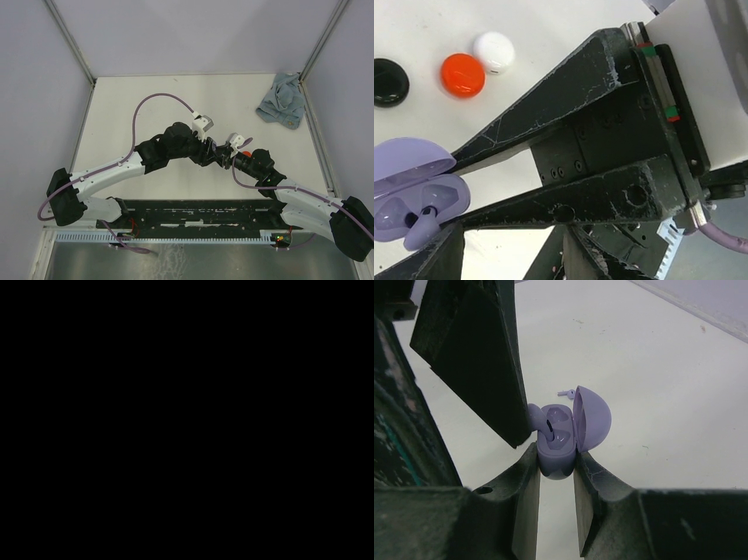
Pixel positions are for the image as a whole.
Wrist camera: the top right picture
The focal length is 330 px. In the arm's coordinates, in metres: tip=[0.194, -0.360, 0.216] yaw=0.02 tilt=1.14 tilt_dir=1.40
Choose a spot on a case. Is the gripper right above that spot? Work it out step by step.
Case: at (405, 197)
Spot straight below the gripper: (512, 230)
Offset right in the image: about -0.046 m
Offset up in the image: about 0.014 m
Image right, in the arm's axes = (cos(yaw), sin(yaw)) = (cos(0.02), sin(0.02)) = (1.000, 0.020)
Image up, in the arm's axes = (-sin(yaw), cos(yaw)) = (-0.020, 1.000)
Move = offset right * image right + offset up * image up = -0.046 * (1.000, 0.020) + 0.014 * (-0.020, 1.000) = (-0.046, 0.013) m
New position = tip + move = (0.194, -0.360) + (-0.046, 0.013) = (0.148, -0.347) m
Length of the move = sqrt((-0.046)^2 + 0.013^2) = 0.048 m
Lined up (within 0.02 m)? 0.048 >= 0.02, so no
